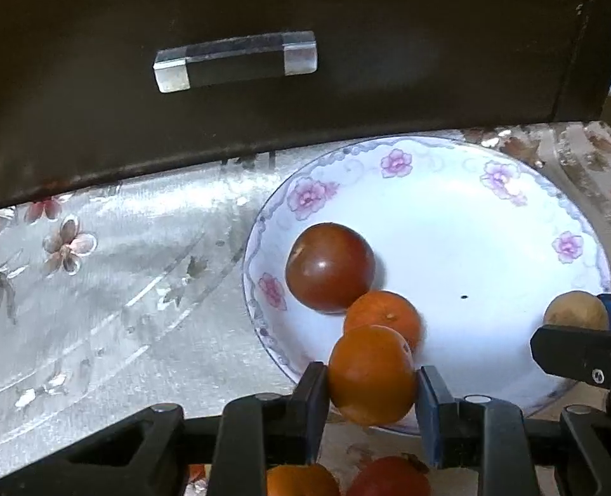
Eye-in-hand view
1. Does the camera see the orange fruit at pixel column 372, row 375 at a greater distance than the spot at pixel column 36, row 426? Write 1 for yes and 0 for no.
0
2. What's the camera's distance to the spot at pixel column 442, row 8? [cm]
24.3cm from the camera.
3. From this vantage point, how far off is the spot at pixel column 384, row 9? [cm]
About 24.1cm from the camera.
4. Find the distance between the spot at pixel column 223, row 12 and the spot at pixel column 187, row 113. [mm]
Estimated: 68mm.
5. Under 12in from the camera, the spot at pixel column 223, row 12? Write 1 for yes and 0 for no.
1
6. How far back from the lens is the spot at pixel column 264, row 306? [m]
0.208m.
